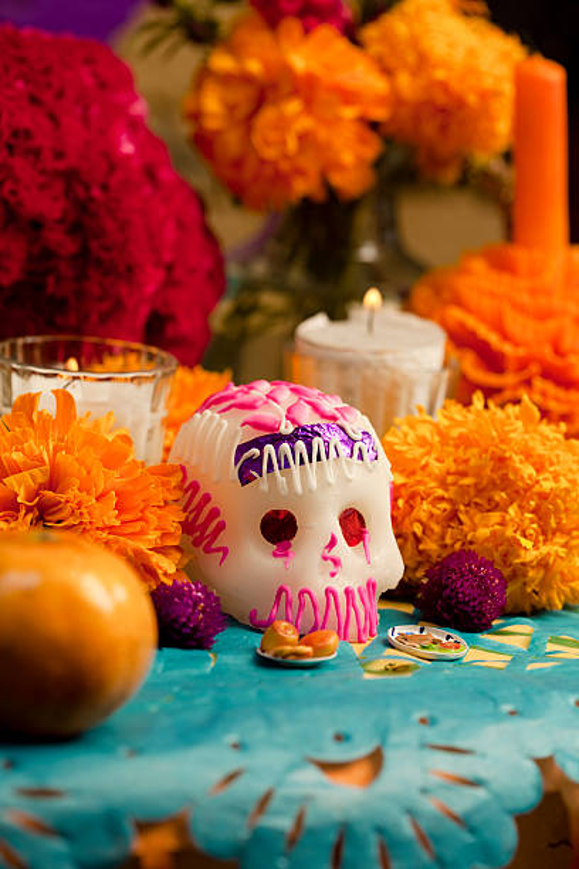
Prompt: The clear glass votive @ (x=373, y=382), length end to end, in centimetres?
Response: Taking its longest dimension, the clear glass votive @ (x=373, y=382) measures about 5.8 cm.

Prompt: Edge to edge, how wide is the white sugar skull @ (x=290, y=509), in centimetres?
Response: The white sugar skull @ (x=290, y=509) is roughly 6.2 cm across.

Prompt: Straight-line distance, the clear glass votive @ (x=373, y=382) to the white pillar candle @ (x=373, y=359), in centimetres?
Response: The clear glass votive @ (x=373, y=382) and the white pillar candle @ (x=373, y=359) are 0.8 cm apart.

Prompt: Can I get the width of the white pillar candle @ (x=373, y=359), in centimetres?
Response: The breadth of the white pillar candle @ (x=373, y=359) is about 5.3 cm.

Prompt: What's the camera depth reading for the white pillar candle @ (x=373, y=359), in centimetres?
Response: In camera coordinates, the white pillar candle @ (x=373, y=359) has a depth of 63.2 cm.

